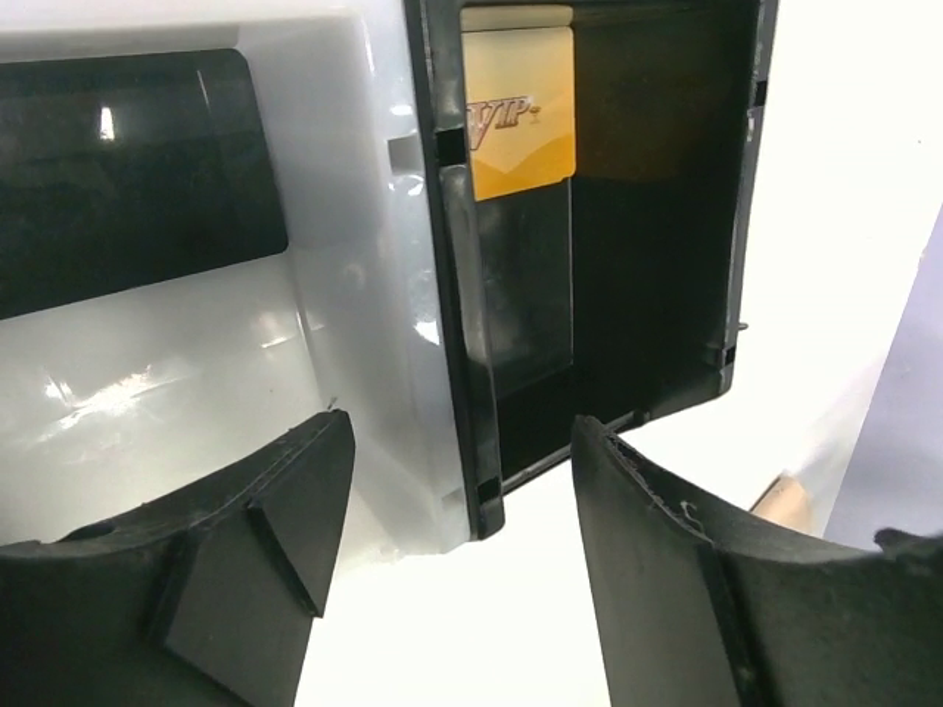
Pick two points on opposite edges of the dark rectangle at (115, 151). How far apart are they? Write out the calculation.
Real span ≈ 5.6 cm
Opposite edges: (95, 60), (145, 284)
Apparent span = √((145 − 95)² + (284 − 60)²) = 230 px
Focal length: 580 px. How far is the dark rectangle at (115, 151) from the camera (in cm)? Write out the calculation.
Depth = focal length × real span / apparent span = 580 × 5.6 / 230 = 14.1 cm
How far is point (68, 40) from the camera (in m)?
0.13
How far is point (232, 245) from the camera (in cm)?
16.7
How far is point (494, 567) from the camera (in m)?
0.30
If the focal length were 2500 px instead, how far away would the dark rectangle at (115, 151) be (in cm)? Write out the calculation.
Depth = focal length × real span / apparent span = 2500 × 5.6 / 230 = 60.9 cm
